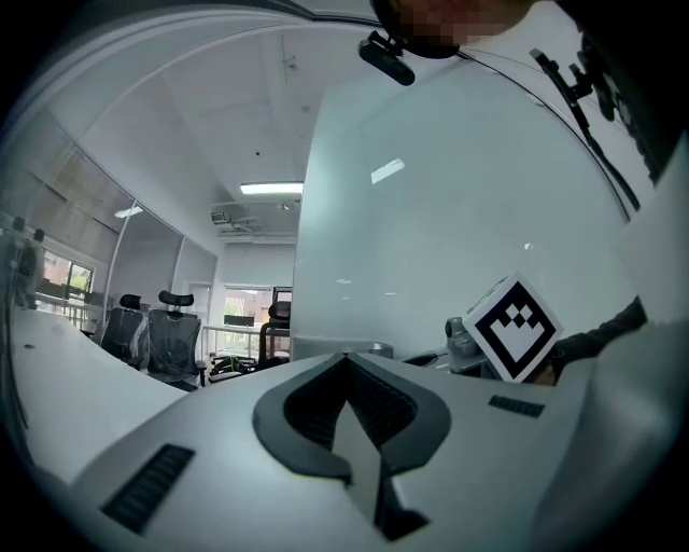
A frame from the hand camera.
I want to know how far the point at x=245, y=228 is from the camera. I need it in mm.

3613 mm

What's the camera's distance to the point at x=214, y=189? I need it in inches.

115.2 in

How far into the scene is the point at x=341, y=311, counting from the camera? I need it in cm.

28.1 cm

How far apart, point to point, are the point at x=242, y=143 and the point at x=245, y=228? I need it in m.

2.013 m

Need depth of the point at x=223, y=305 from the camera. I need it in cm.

368.8 cm

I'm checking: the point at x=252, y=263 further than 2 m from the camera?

Yes

